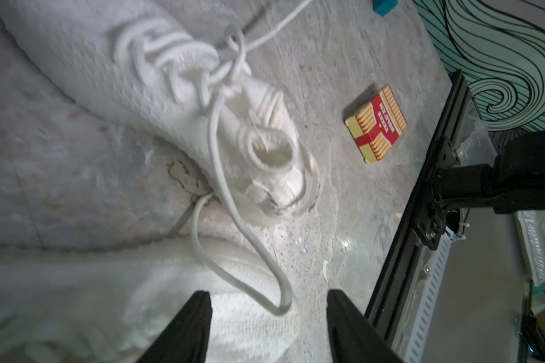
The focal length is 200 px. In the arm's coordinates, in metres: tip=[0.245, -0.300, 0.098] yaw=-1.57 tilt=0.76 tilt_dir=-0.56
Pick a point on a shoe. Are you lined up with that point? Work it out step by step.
Shoe: pixel (53, 289)
Spot straight below the gripper: (230, 270)
Offset right in the picture ≈ -0.099 m
Offset up in the picture ≈ 0.000 m
Picture right, in the arm's axes = (cos(yaw), sin(yaw)) = (cos(-1.57), sin(-1.57)) = (0.001, -1.000)
Picture up, in the arm's axes = (-sin(yaw), cos(yaw)) = (1.000, 0.001)
Move = offset right × picture right + offset up × picture up = -0.099 × (0.001, -1.000) + 0.000 × (1.000, 0.001) = (0.000, 0.099) m
Target = tip + move = (0.245, -0.300) + (0.000, 0.099) = (0.245, -0.201) m
Length of the move = √(0.000² + 0.099²) = 0.099 m
Lined up (within 0.02 m)? 0.099 ≥ 0.02, so no
